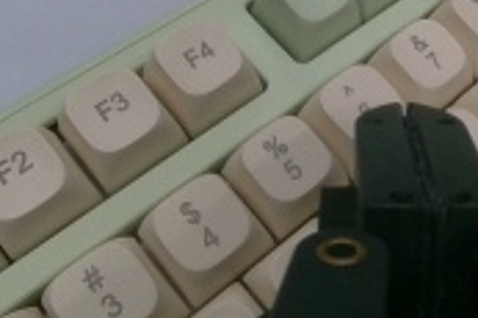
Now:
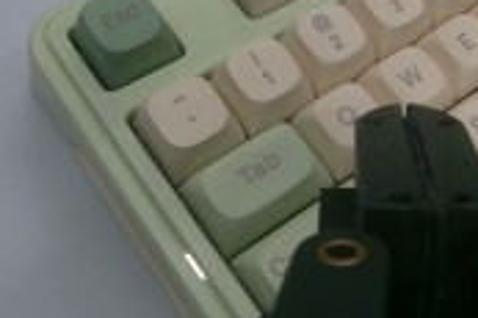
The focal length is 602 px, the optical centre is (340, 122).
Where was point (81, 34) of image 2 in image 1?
out of view
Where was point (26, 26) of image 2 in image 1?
out of view
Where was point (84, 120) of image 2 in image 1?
out of view
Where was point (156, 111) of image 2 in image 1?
out of view
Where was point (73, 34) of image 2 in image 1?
out of view
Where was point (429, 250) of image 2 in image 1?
on the gripper
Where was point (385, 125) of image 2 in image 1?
on the gripper
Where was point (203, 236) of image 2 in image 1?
out of view
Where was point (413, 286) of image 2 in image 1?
on the gripper
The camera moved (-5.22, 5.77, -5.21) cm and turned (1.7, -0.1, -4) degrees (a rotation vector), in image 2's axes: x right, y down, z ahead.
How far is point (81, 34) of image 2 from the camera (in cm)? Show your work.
Match in image 1: out of view, so can't triangulate
Depth ~ 13.2 cm
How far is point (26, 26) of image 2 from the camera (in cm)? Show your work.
Match in image 1: out of view, so can't triangulate
Depth ~ 17.5 cm
